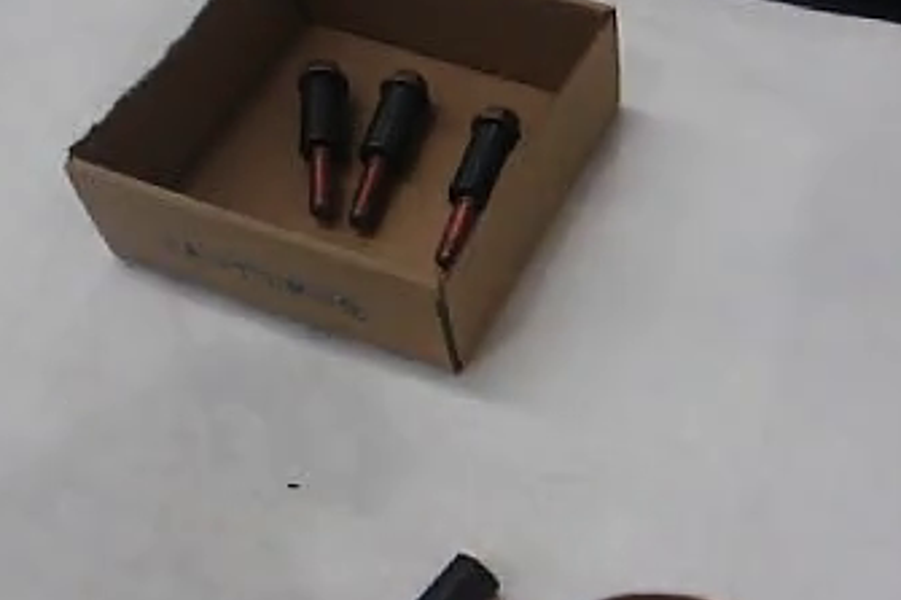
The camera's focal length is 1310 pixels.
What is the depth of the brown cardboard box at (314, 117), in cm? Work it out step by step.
True size ≈ 16.3 cm
Opposite edges: (156, 65), (560, 199)
Size in the image = sqrt((560 - 156)^2 + (199 - 65)^2) = 426 px
Depth = focal length * true size / size in the image = 1310 * 16.3 / 426 = 50.1 cm
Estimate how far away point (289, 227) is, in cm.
51.4
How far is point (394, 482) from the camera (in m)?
0.458
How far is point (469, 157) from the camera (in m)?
0.501
